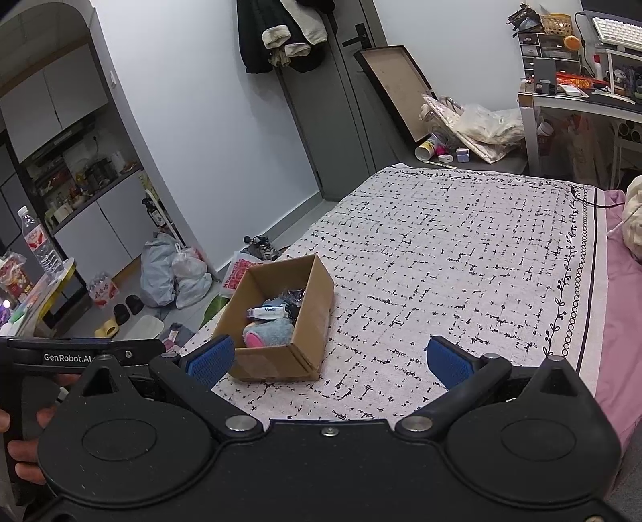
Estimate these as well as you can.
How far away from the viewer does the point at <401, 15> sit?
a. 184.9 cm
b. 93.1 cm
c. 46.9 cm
b
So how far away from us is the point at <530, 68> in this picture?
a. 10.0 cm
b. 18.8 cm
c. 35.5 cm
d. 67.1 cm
d
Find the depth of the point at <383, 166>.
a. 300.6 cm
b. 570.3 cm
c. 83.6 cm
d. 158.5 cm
d
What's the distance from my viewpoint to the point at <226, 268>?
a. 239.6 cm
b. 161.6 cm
b
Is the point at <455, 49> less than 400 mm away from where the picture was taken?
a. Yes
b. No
b
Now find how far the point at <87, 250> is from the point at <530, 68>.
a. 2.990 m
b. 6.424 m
a
